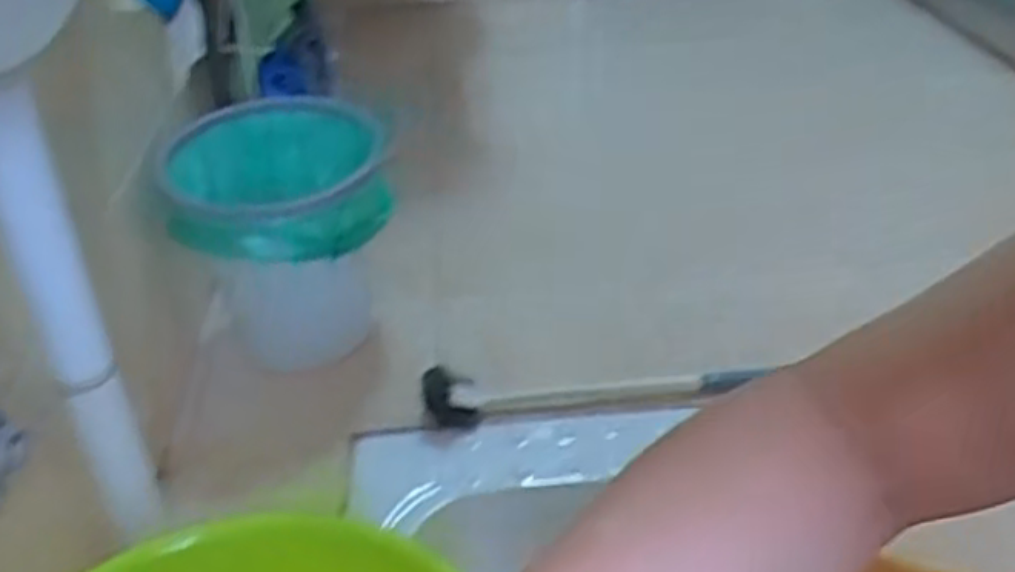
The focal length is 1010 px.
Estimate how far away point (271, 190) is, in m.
1.13
